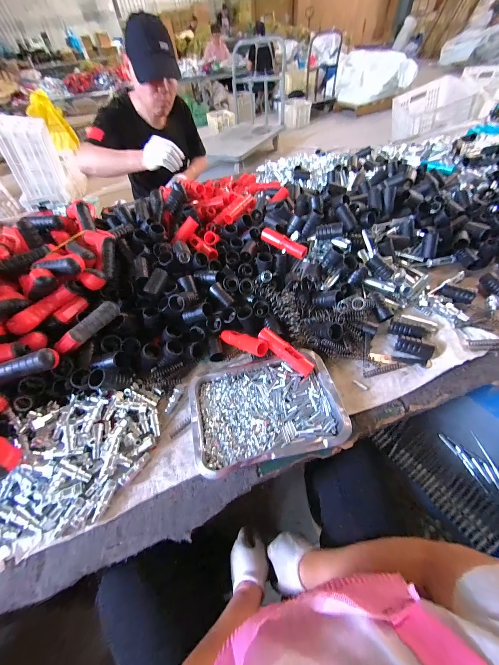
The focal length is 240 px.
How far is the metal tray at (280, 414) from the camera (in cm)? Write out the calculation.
Endpoints: (192, 438), (341, 399)
Physical span ≈ 27.6 cm
Span in the image = √((341 − 192)² + (438 − 399)²) = 154 px
Distance from the camera = focal length × physical span / span in the image = 240 × 27.6 / 154 = 43.0 cm
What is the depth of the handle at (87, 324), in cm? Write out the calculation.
Endpoints: (57, 352), (117, 304)
Physical span ≈ 14.9 cm
Span in the image = √((117 − 57)² + (352 − 304)²) = 77 px
Distance from the camera = focal length × physical span / span in the image = 240 × 14.9 / 77 = 46.4 cm
